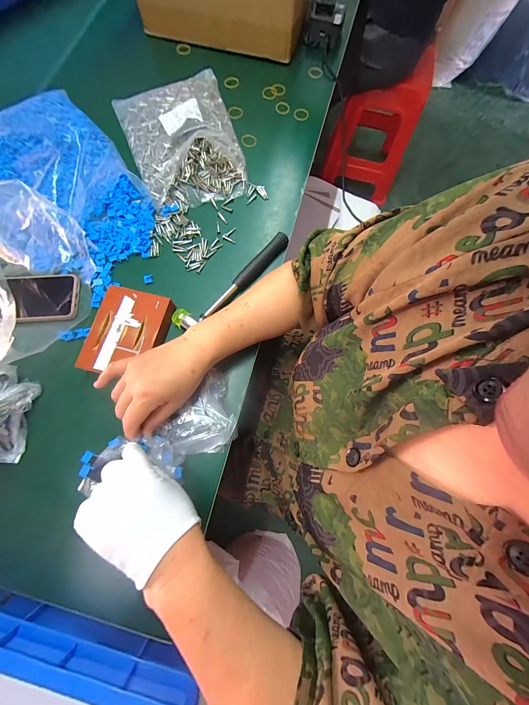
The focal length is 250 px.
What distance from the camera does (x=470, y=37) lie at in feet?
5.101

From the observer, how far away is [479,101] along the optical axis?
69.79 inches

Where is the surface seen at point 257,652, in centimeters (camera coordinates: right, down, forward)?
(-0.6, 27.1, 23.0)

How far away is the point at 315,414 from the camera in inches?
11.29

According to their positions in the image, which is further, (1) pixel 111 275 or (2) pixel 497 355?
(1) pixel 111 275

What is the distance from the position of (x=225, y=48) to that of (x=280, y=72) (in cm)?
13.5

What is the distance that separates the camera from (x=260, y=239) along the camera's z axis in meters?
0.470

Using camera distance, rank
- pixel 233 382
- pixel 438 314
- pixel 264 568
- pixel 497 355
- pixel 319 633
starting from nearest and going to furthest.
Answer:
1. pixel 497 355
2. pixel 438 314
3. pixel 319 633
4. pixel 233 382
5. pixel 264 568

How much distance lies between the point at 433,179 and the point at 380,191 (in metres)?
0.402

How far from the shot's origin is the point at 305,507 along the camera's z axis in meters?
0.276

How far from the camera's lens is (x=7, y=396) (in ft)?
1.181

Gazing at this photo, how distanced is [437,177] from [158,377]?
6.508 ft

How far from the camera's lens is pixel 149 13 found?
1.827 ft

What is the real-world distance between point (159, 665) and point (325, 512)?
29.0 cm

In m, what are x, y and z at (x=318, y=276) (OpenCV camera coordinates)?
(0.070, -0.098, 0.328)

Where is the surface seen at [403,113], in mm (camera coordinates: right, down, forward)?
(569, -979, 1038)

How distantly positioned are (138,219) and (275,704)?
63.7 cm

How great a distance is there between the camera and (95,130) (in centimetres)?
49.2

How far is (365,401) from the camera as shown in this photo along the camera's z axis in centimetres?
21.3

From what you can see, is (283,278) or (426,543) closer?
(426,543)

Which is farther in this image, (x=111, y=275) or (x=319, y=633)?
(x=111, y=275)

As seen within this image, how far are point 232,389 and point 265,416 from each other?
148 millimetres

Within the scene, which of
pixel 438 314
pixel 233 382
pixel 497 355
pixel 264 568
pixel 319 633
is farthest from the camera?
pixel 264 568
